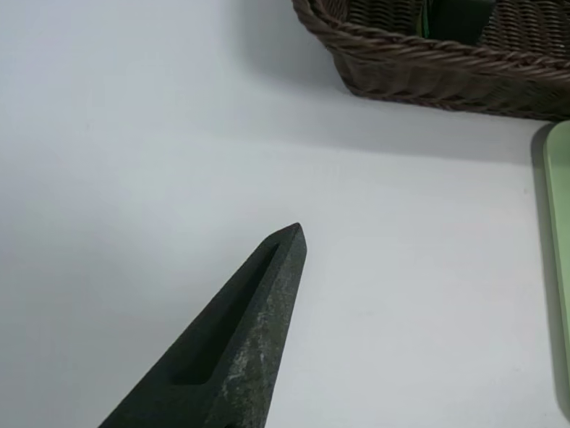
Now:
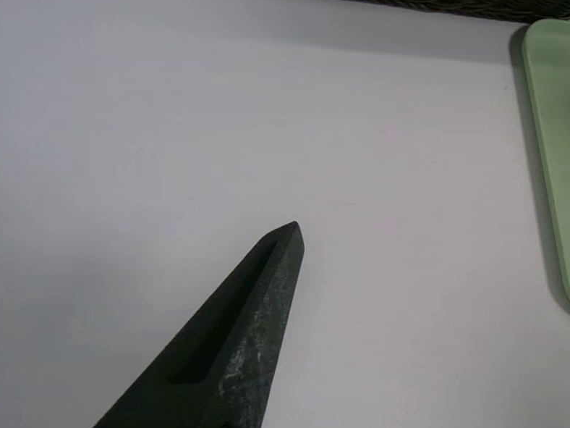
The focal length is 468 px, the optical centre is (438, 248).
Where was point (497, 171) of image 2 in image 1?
[512, 276]
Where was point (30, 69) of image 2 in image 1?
[82, 172]
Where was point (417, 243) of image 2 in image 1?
[429, 350]
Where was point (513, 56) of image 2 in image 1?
[535, 156]
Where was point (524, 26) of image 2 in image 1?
[547, 124]
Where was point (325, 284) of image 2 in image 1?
[339, 391]
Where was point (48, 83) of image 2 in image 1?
[96, 186]
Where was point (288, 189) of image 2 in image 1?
[310, 293]
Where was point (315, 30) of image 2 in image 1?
[344, 130]
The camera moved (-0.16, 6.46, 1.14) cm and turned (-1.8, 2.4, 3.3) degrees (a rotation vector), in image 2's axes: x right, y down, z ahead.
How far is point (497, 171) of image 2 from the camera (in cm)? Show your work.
Same point in image 1: (512, 276)
Lens distortion: small
Corrected for the turn = (512, 276) rotated by (1.8, -2.4, -3.3) degrees = (493, 257)
Shift in y = 257 - 171 = 86 px
Pixels from centre = 257 - 248 = 9 px
Depth = (focal length × move down - pixels from centre × move ahead) / shift = (468 × 6.46 - 9 × 1.14) / 86 = (3023.28 - 10.26) / 86 = 3013.02 / 86 = 35.0 cm
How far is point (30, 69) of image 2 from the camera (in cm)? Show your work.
Same point in image 1: (82, 172)
Lens distortion: small
Corrected for the turn = (82, 172) rotated by (1.8, -2.4, -3.3) degrees = (44, 176)
Shift in y = 176 - 69 = 107 px
Pixels from centre = 176 - 248 = -72 px
Depth = (focal length × move down - pixels from centre × move ahead) / shift = (468 × 6.46 - (-72) × 1.14) / 107 = (3023.28 - (-82.08)) / 107 = 3105.36 / 107 = 29.0 cm
